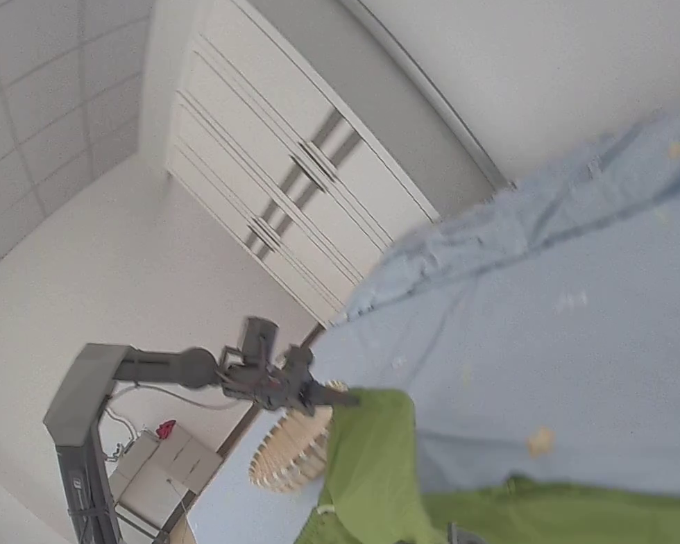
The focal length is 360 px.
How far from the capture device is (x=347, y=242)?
201.4 centimetres

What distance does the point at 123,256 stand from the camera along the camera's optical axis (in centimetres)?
340.4

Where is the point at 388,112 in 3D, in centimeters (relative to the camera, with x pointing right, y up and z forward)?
(19.1, 71.2, 158.0)

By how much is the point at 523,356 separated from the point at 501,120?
151.1cm

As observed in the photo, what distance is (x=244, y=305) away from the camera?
347.2 centimetres

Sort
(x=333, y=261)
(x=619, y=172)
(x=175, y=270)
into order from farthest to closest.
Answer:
1. (x=175, y=270)
2. (x=333, y=261)
3. (x=619, y=172)

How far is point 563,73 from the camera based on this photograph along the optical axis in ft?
4.195

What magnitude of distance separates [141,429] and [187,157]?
2.309m

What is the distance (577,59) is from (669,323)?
144.4 cm

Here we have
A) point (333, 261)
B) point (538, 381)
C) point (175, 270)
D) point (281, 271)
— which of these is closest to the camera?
point (538, 381)

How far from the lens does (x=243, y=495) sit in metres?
0.822

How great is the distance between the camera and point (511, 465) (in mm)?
318

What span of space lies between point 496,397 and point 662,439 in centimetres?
23.7

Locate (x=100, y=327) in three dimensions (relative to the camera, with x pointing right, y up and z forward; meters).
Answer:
(-2.243, -0.404, 3.141)

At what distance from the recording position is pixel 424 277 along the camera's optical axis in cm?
102.6

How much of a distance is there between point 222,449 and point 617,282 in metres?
3.477

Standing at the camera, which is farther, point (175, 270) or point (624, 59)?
point (175, 270)

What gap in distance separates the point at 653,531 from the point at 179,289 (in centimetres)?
380.5

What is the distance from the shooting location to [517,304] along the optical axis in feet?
1.890

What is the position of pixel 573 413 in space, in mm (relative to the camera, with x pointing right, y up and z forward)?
(246, -145, 307)

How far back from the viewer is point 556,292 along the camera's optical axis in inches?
20.04

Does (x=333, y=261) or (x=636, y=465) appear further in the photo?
(x=333, y=261)

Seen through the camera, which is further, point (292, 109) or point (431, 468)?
point (292, 109)
